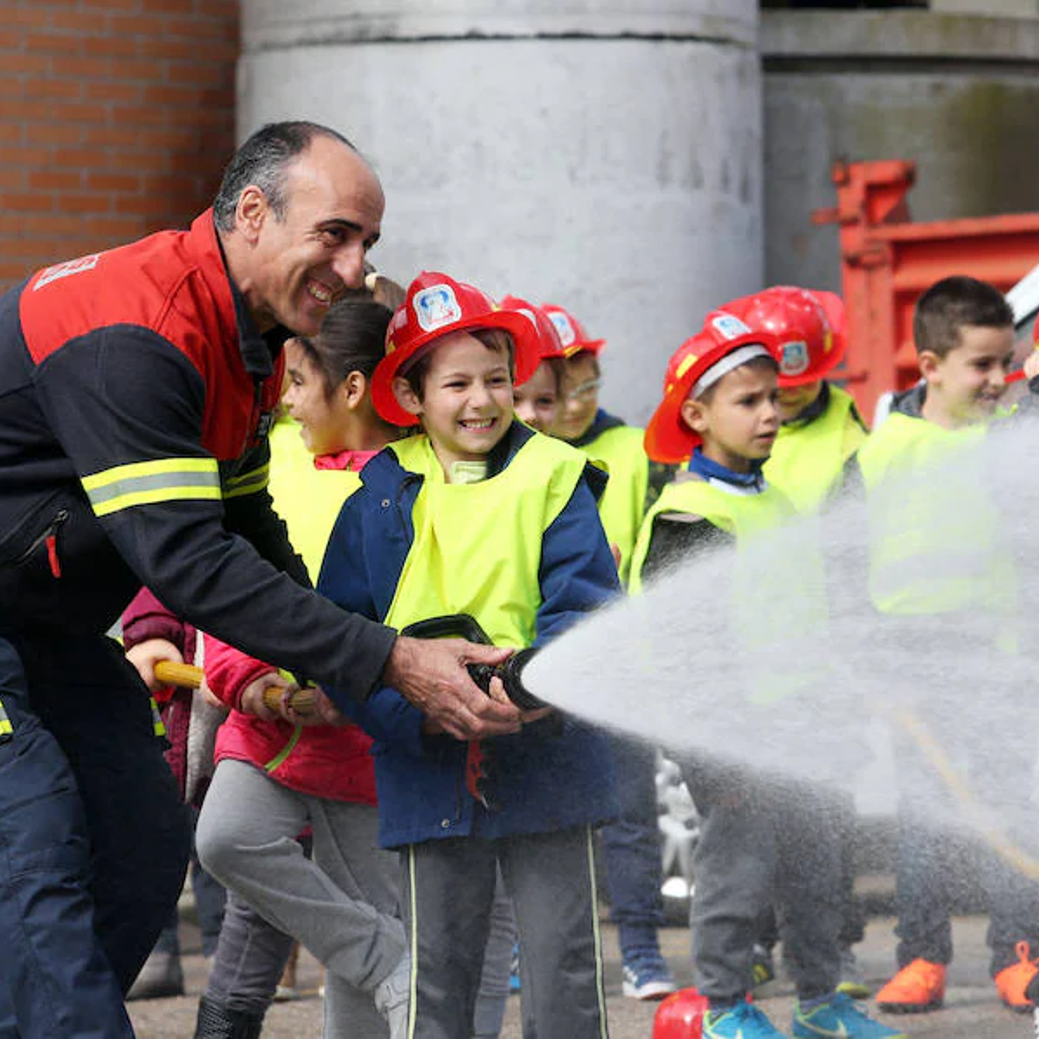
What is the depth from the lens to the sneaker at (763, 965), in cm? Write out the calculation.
Opposite edges: (761, 943), (762, 986)
Actual size across the line of sight ~ 12.1 cm
Size in pixels = sqrt((762 - 761)**2 + (986 - 943)**2) = 43 px
Focal length ~ 3850 px
Distance = focal length * actual size / size in pixels = 3850 * 12.1 / 43 = 1083.4 cm
